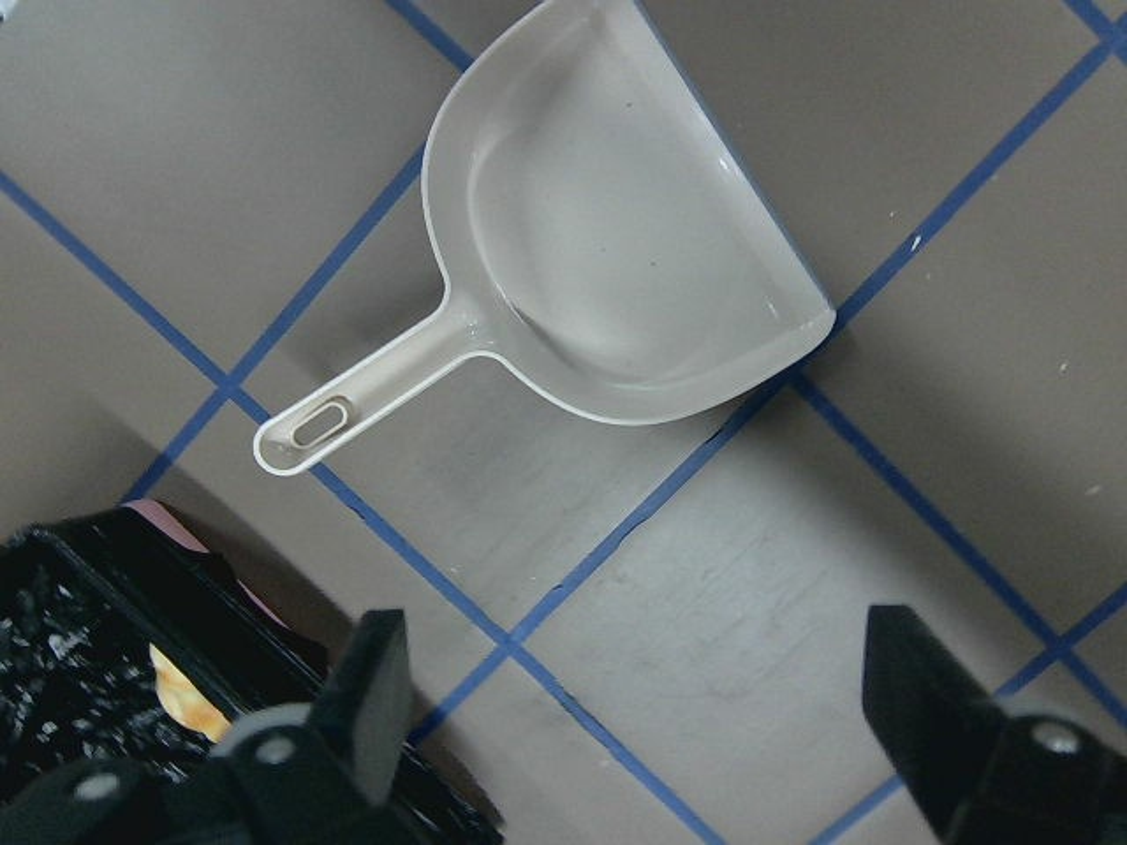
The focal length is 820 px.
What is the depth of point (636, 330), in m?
0.476
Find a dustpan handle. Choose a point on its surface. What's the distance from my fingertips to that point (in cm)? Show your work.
Where the fingertips would meet: pixel (637, 620), depth ≈ 15.9 cm
Dustpan handle: pixel (314, 426), depth ≈ 42.1 cm
Ahead = object depth - fingertip depth = 42.1 - 15.9 = 26.2 cm
Right of the fingertips ≈ -14.6 cm
Down from the fingertips ≈ -3.5 cm
Distance = √(ahead² + right² + down²) = √(26.2² + (-14.6)² + (-3.5)²) = 30.2 cm
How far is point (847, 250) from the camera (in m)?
0.464
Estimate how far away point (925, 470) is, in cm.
48.2
